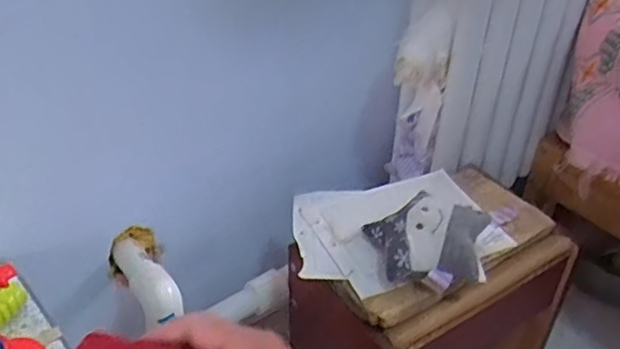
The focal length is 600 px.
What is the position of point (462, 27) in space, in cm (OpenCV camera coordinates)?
(18.0, -17.3, 70.9)

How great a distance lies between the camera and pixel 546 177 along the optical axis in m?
0.977

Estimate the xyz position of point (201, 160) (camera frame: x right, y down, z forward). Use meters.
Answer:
(-0.169, -0.021, 0.935)

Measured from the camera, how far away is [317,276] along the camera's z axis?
2.072 feet

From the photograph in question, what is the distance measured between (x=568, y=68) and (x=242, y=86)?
1.555ft

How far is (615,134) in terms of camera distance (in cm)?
84.8

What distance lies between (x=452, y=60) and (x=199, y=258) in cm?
48.3

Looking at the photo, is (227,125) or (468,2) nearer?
(468,2)

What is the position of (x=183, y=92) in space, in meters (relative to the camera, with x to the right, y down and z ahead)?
(-0.191, -0.124, 0.910)

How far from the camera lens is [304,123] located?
0.889m

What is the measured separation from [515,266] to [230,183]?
0.444 metres

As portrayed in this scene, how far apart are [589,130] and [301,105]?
0.424 metres

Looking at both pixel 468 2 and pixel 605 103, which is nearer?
pixel 468 2

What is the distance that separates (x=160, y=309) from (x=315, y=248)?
0.177 m

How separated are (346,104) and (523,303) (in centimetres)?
35.3

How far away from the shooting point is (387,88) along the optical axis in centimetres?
82.6

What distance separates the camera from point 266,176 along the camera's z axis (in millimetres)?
924

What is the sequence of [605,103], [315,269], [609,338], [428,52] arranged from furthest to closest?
[609,338] > [605,103] > [428,52] > [315,269]

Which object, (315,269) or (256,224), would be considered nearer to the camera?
(315,269)

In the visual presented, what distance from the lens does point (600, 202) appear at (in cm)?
90.6

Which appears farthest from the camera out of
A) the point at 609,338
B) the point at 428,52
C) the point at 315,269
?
the point at 609,338

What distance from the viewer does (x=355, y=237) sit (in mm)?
674

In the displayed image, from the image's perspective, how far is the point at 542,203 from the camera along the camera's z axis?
102.3cm
